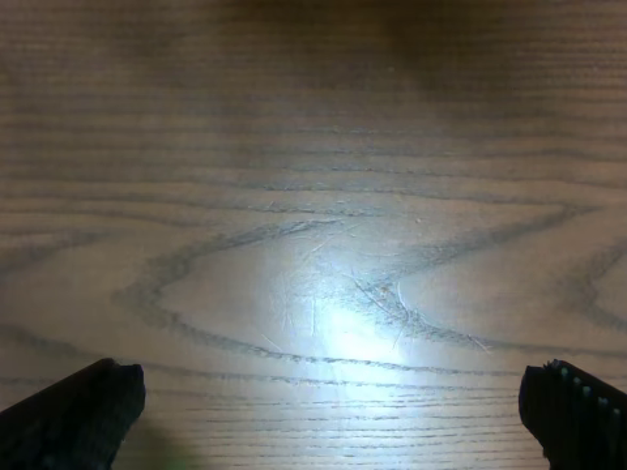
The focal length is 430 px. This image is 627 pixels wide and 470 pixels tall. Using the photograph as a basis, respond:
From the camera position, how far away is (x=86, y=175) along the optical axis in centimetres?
18.7

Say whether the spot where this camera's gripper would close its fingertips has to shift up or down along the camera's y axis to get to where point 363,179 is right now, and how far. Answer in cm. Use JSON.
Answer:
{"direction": "up", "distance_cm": 5.8}

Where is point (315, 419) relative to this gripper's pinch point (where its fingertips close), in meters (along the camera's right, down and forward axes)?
(-0.003, 0.064, 0.129)

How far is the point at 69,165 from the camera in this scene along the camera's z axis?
7.32 inches

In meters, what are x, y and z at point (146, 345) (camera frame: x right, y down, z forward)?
(-0.082, 0.054, 0.213)

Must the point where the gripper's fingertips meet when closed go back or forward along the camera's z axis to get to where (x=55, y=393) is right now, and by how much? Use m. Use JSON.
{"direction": "back", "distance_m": 0.019}

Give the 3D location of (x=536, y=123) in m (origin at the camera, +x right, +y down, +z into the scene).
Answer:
(0.093, -0.047, 0.172)

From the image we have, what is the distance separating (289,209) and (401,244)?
0.053 metres

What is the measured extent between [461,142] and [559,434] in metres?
0.123

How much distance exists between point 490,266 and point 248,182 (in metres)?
0.116

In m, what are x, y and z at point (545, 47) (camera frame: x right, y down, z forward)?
(0.092, -0.075, 0.163)

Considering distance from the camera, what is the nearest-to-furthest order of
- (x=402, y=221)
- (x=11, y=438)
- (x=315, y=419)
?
(x=11, y=438) → (x=402, y=221) → (x=315, y=419)

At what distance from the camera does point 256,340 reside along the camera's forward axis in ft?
0.688

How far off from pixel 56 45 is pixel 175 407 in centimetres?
17.6

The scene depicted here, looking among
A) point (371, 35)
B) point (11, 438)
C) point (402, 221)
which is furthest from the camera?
point (402, 221)

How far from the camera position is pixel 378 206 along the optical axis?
0.186 metres

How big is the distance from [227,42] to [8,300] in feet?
0.524

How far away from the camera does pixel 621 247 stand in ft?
0.615

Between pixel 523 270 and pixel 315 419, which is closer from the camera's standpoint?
pixel 523 270

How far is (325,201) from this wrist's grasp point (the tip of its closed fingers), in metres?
0.103

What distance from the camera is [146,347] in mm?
213

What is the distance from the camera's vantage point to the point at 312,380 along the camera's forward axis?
0.709 ft

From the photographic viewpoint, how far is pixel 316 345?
8.24 inches

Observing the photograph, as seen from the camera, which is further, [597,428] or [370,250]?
[370,250]

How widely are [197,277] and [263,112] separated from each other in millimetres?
81

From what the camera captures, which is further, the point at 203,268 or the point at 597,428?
the point at 203,268

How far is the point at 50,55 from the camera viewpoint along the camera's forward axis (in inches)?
6.79
